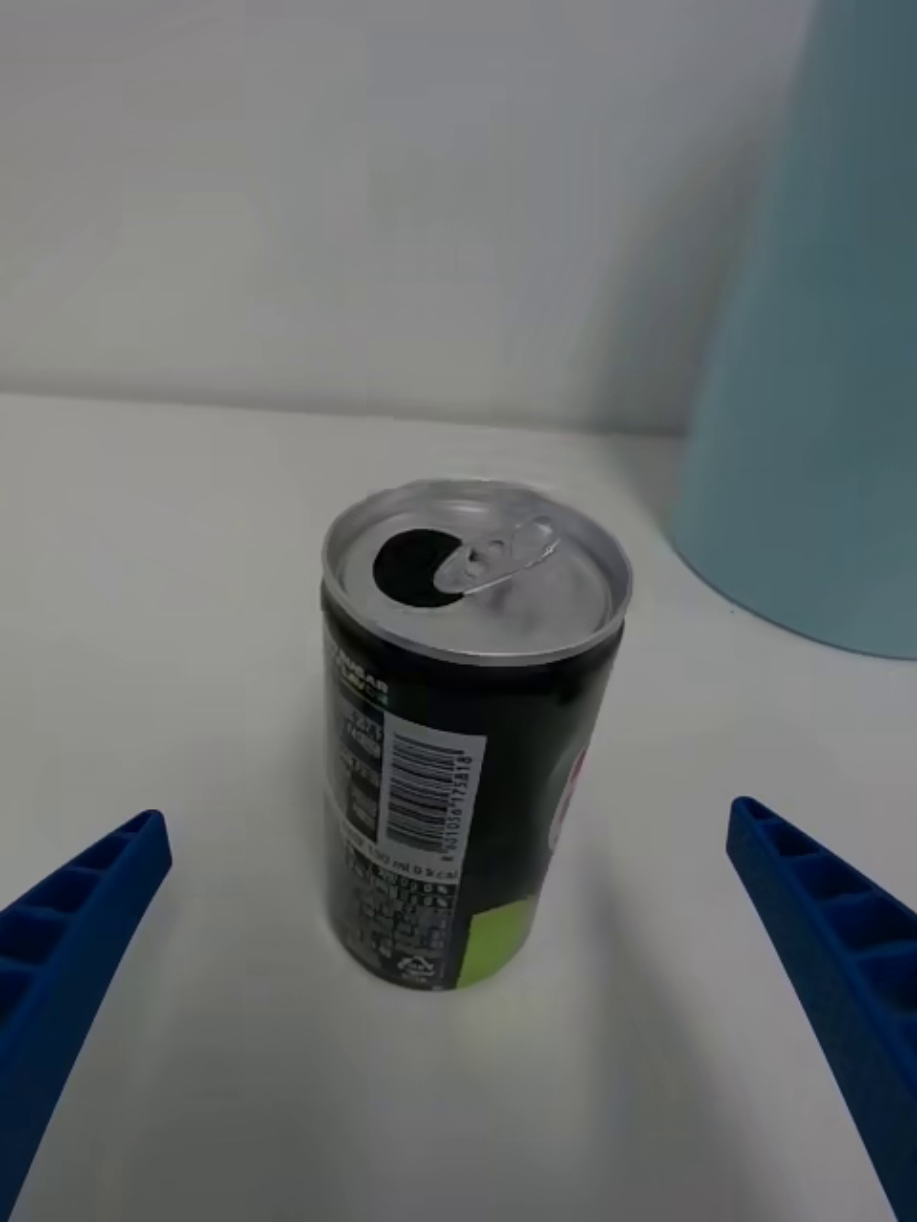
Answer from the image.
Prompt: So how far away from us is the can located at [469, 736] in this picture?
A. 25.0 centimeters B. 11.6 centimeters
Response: B

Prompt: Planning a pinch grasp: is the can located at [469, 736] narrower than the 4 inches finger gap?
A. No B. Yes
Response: B

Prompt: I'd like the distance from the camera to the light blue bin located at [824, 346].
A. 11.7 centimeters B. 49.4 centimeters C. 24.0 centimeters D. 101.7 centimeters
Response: C

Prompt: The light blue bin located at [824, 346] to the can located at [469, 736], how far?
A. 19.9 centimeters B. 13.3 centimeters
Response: A

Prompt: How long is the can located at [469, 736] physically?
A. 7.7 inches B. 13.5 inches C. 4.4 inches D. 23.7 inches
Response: C

